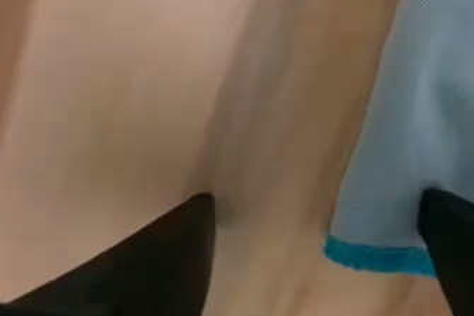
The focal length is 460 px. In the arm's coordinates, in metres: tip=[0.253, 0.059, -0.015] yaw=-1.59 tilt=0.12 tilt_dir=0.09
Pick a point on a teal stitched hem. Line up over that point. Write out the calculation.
Teal stitched hem: at (382, 260)
Going straight down, the gripper lands at: (318, 212)
Error right in the image ≈ 0.015 m
Error up in the image ≈ -0.011 m
Image right, in the arm's axes = (cos(yaw), sin(yaw)) = (cos(-1.59), sin(-1.59)) = (-0.019, -1.000)
Image up, in the arm's axes = (-sin(yaw), cos(yaw)) = (1.000, -0.019)
Move = error right · image right + error up · image up = 0.015 · (-0.019, -1.000) + (-0.011) · (1.000, -0.019) = (-0.011, -0.015) m
Target = tip + move = (0.253, 0.059) + (-0.011, -0.015) = (0.242, 0.044) m
Distance to move = √((-0.011)² + (-0.015)²) = 0.019 m
Already lined up (within 0.02 m)? 0.019 < 0.02, so yes
